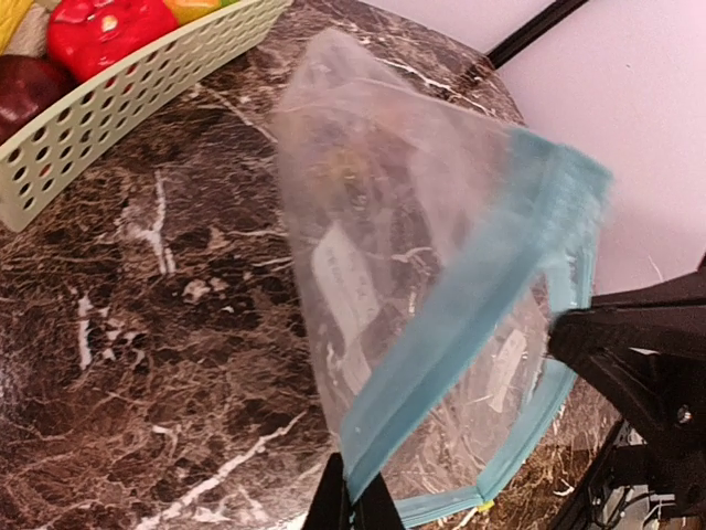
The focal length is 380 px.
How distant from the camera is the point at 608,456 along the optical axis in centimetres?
40.0

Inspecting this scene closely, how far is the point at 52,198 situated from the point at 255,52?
22.0 centimetres

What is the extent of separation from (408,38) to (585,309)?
1.634ft

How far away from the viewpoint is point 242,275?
0.230 m

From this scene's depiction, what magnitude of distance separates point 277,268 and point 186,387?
0.312ft

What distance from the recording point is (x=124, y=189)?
7.98 inches

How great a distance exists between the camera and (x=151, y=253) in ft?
0.662

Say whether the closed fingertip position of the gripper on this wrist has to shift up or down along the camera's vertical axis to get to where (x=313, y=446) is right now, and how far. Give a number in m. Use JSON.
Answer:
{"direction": "down", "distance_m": 0.057}

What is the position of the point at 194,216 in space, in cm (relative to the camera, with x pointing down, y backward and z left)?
(-3.1, -22.4, 9.3)

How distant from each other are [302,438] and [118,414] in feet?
0.358

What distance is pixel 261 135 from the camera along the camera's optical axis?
0.897 ft

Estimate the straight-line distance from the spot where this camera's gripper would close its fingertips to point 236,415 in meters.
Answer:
0.127

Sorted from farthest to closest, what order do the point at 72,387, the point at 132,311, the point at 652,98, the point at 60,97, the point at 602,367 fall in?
the point at 652,98
the point at 132,311
the point at 72,387
the point at 60,97
the point at 602,367

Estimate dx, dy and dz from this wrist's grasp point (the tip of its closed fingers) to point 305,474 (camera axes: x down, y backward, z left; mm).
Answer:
(72, -114, 26)

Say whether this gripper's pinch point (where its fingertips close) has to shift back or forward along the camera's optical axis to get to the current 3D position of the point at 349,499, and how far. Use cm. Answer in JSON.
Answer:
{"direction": "back", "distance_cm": 2.2}

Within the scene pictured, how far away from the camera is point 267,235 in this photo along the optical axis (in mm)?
249

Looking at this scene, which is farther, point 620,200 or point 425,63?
point 620,200

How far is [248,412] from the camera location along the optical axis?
203 millimetres

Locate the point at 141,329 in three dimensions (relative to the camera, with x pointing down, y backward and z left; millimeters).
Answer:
(34, -186, 111)

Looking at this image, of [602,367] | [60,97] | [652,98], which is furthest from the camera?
[652,98]

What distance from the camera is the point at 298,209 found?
10.01 inches

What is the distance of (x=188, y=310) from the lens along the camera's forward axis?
204 mm

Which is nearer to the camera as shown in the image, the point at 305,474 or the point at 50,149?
the point at 50,149

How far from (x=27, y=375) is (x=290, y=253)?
0.182m

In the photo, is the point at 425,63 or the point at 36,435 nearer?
the point at 36,435

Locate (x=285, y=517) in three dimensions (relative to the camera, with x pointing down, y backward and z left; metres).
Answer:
(0.149, -0.190, 0.035)

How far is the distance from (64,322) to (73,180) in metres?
0.087
